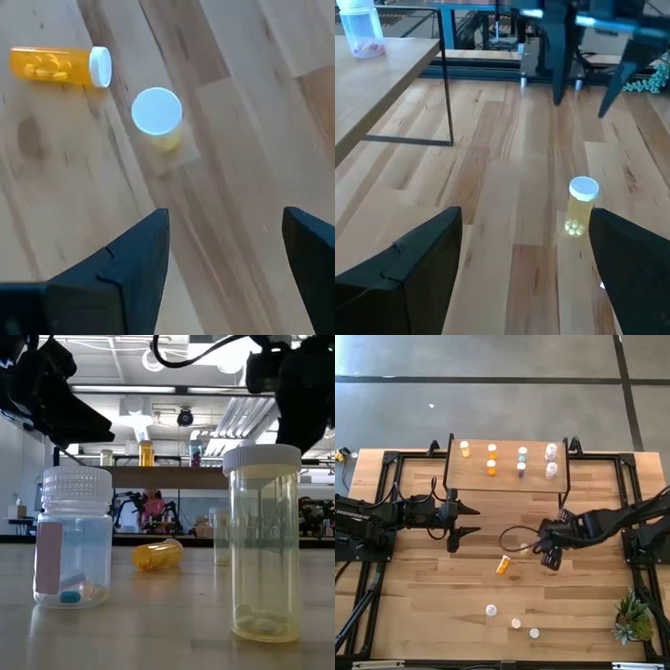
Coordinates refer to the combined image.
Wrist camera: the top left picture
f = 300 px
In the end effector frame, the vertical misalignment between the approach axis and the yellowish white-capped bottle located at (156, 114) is 26 mm up.
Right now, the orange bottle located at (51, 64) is 172 mm from the gripper tips.
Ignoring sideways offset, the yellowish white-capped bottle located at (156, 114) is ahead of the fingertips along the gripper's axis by 61 mm.
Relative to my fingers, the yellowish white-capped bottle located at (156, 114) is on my left.
